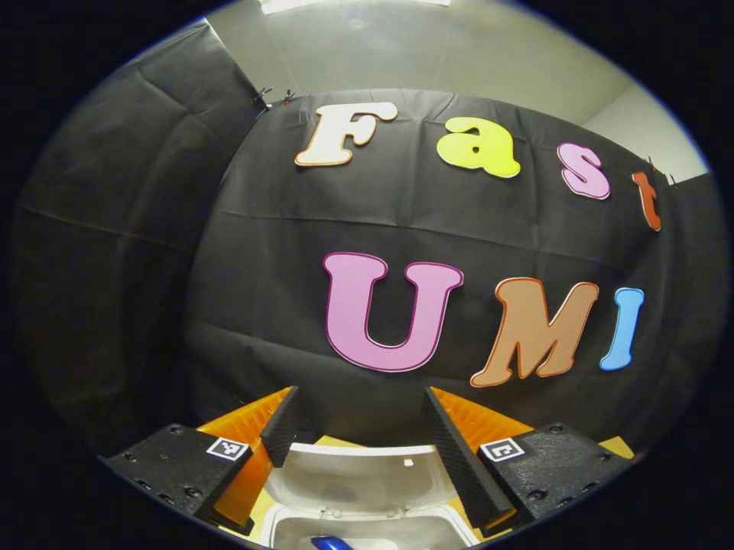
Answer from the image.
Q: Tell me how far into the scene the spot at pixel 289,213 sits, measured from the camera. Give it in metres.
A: ~0.559 m
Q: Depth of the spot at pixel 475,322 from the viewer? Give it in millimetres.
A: ~449 mm
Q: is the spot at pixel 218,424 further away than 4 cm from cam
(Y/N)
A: Y
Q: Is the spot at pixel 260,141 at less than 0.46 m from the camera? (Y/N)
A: N
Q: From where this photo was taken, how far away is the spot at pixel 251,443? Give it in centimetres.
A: ~7.1 cm
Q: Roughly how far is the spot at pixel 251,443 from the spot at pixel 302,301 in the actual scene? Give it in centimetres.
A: ~47.6 cm
